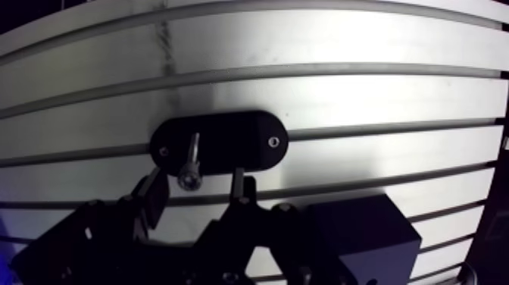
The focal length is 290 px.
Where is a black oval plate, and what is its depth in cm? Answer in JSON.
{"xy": [235, 133], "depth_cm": 21.1}
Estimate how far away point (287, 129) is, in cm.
22.0
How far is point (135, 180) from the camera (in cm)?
23.1
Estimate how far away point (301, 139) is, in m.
0.226
